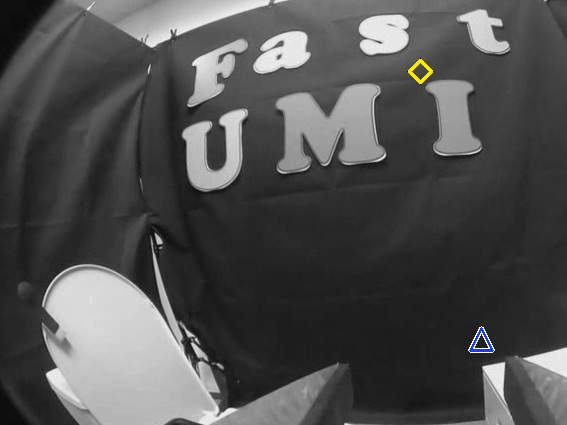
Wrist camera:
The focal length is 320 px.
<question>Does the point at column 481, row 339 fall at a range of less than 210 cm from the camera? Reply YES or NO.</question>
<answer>YES.</answer>
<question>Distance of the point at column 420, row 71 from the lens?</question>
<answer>105.2 cm.</answer>
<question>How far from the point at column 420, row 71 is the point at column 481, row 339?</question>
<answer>128.9 cm.</answer>
